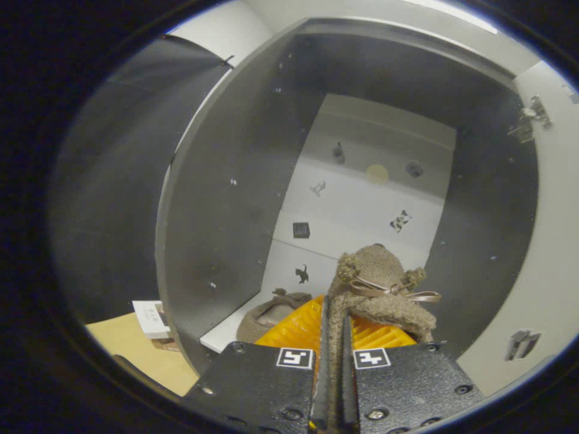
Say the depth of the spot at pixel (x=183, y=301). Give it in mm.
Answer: 199 mm
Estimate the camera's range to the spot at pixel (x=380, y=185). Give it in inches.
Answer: 15.1 in
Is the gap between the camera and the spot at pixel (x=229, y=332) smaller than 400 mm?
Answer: yes
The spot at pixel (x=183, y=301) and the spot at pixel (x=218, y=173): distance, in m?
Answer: 0.180 m
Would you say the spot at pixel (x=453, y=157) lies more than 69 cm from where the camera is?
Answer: no
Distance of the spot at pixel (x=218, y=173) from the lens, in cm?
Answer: 21.0 cm
